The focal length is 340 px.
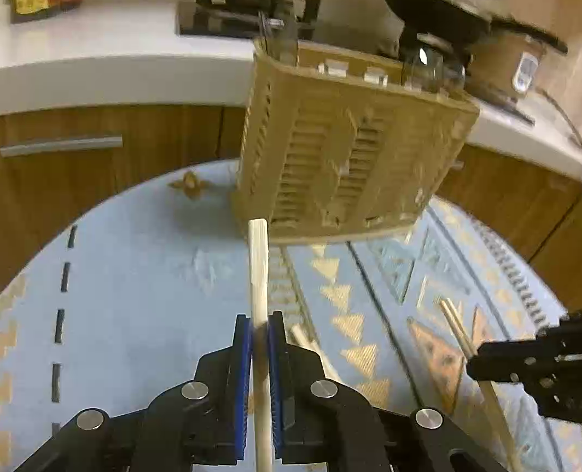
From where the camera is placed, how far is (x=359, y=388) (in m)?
0.200

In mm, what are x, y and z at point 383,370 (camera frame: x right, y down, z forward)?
(65, 92, 214)

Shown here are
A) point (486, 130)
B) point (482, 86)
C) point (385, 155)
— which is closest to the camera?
point (385, 155)

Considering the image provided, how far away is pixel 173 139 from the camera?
1.046 ft

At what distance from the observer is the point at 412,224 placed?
0.323 m

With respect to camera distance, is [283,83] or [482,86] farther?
[482,86]

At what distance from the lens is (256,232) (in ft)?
0.435

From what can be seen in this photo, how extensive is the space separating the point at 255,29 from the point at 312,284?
0.352 meters

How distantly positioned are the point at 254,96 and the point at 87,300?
0.584ft

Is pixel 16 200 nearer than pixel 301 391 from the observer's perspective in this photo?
No

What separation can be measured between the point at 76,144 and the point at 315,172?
0.240m

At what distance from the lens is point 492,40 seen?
0.538 meters

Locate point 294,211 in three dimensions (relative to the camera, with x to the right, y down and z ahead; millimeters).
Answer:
(2, -18, 255)

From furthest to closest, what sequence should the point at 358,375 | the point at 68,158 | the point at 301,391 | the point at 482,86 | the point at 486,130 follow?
the point at 482,86 → the point at 486,130 → the point at 68,158 → the point at 358,375 → the point at 301,391

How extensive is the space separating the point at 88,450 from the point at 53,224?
38.8 cm

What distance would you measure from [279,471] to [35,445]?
0.141 metres

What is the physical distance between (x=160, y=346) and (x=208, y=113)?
226mm

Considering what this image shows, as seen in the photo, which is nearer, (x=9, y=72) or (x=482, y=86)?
(x=9, y=72)

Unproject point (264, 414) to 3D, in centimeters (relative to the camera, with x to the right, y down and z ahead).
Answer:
(-0.9, 6.6, 11.2)

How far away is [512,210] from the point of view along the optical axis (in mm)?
644

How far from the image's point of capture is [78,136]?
0.912ft

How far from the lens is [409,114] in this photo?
0.692ft

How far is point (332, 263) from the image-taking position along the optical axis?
273mm
